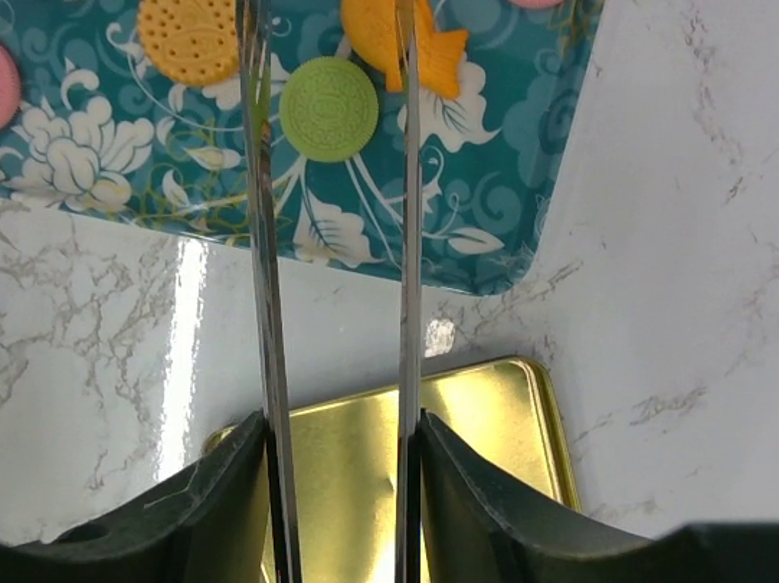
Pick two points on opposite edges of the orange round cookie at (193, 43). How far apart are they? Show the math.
True size ≈ 4.1 cm
Endpoints: (141, 43), (236, 43)
Size in the image = 236 - 141 = 95 px
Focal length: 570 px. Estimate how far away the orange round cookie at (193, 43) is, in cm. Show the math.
Distance from the camera = focal length * true size / size in the image = 570 * 4.1 / 95 = 24.6 cm
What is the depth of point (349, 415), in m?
0.285
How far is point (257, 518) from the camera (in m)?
0.121
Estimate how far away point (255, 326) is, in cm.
28.0
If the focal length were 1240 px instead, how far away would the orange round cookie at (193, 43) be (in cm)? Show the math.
Distance from the camera = focal length * true size / size in the image = 1240 * 4.1 / 95 = 53.5 cm
